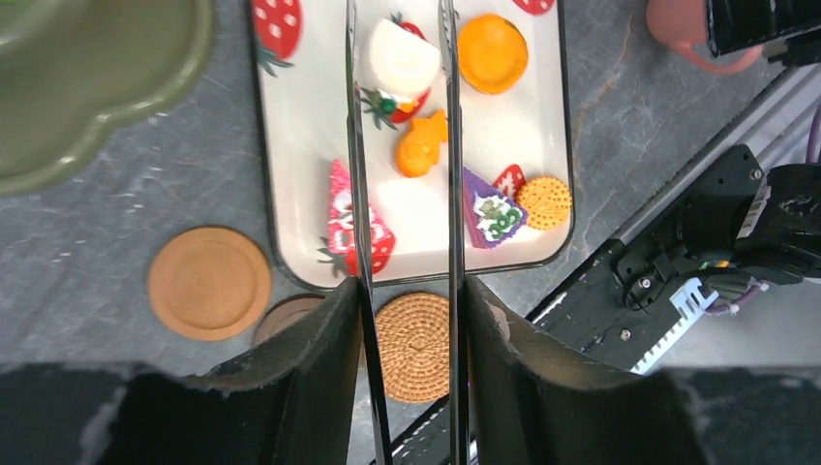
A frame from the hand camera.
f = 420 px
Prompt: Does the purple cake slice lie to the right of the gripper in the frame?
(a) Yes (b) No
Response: a

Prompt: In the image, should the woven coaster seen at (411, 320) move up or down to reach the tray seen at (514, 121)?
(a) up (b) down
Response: a

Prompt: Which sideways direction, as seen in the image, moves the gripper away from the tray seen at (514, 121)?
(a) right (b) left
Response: b

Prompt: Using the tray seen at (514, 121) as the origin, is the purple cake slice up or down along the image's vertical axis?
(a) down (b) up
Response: a

